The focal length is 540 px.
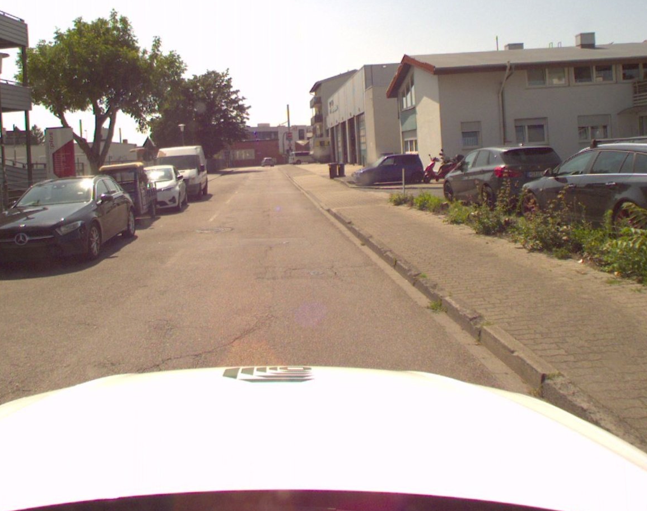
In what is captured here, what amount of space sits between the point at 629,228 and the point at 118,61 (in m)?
30.0

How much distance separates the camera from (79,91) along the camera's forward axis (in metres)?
25.5

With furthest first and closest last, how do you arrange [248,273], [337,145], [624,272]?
[337,145], [248,273], [624,272]

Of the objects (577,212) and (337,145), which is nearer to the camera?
(577,212)

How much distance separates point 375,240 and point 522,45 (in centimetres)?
2739

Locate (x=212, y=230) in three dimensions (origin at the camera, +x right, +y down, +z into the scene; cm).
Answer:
(-253, -56, 1211)

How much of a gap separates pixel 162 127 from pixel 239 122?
410 inches

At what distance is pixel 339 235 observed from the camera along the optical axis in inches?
439

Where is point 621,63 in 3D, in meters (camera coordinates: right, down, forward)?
(14.08, -9.13, 26.56)

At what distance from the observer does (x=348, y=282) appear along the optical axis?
689 centimetres

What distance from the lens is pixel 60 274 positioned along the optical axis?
7701mm

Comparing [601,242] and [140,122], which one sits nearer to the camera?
[601,242]

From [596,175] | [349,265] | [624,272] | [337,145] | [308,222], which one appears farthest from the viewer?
[337,145]

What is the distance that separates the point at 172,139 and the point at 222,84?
8.91 meters

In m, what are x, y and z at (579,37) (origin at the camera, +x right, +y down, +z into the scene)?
(14.12, -12.02, 30.47)

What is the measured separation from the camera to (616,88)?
27777 mm

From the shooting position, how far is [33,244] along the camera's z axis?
8.10 metres

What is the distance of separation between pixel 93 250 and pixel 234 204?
34.0ft

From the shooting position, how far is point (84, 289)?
6.63 meters

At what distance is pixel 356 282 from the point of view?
6.88 m

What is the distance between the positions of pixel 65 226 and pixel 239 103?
6154 centimetres

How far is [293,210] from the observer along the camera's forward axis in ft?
54.6

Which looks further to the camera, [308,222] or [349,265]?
[308,222]
